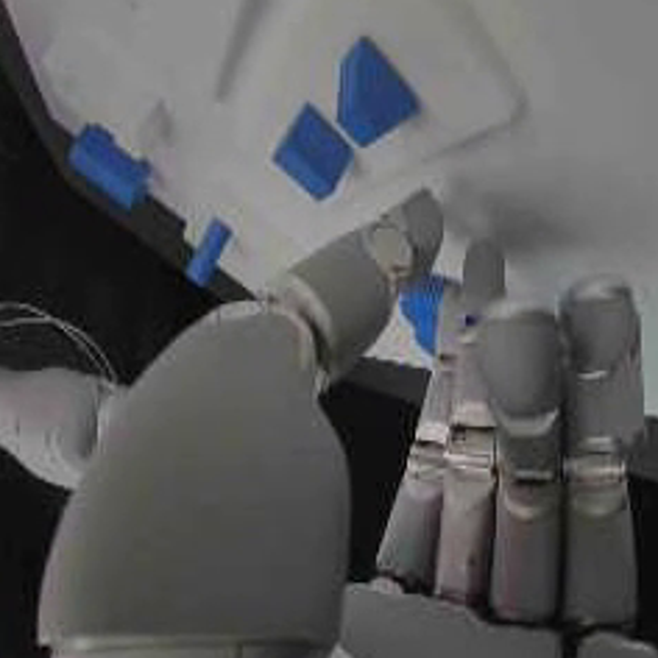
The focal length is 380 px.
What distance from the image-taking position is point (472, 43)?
0.253 feet

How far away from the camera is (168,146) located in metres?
0.23

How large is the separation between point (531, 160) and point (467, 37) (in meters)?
0.04

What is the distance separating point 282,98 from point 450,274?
0.325ft

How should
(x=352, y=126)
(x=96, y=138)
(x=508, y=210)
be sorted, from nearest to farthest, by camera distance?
(x=352, y=126) < (x=508, y=210) < (x=96, y=138)

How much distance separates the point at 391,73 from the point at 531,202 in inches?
2.29

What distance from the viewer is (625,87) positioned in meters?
0.07

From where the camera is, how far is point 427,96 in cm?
9.5

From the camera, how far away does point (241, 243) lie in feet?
0.96

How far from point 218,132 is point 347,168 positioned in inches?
3.23

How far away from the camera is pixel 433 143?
107 mm

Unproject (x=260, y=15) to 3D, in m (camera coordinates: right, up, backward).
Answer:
(-0.023, 0.081, -0.107)

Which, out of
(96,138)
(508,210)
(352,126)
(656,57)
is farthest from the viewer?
(96,138)

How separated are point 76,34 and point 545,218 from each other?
233mm

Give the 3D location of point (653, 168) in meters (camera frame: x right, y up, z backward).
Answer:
(0.084, 0.037, -0.074)

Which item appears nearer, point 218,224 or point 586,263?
point 586,263

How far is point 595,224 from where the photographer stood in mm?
101

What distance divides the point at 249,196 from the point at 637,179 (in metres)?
0.20

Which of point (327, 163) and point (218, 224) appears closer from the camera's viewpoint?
point (327, 163)

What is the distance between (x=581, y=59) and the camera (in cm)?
6.8

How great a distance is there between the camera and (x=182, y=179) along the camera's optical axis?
266mm

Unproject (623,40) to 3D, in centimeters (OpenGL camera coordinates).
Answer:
(6.2, 5.2, -5.8)

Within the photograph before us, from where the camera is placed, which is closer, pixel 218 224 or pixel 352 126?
pixel 352 126
